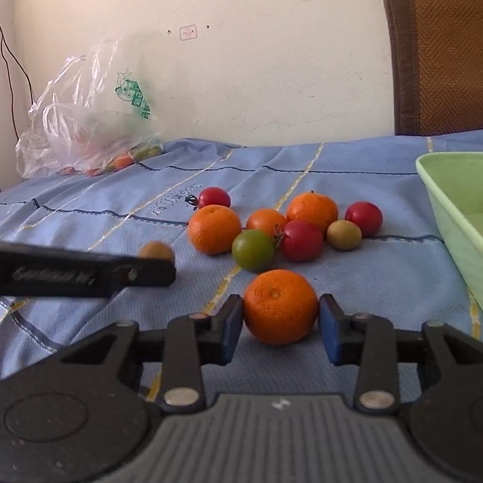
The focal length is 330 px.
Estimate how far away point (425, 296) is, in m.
0.177
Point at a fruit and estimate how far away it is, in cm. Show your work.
Position in the image: (280, 304)
Edge pixels: (280, 269), (280, 344)
Span in the image = 344 − 269 = 75 px
True span ≈ 3.3 cm
Depth = focal length × true span / span in the image = 330 × 3.3 / 75 = 14.5 cm
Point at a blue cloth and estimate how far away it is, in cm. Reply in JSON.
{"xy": [403, 276], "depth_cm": 19.7}
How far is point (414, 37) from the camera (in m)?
0.358
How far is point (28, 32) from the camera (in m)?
0.556
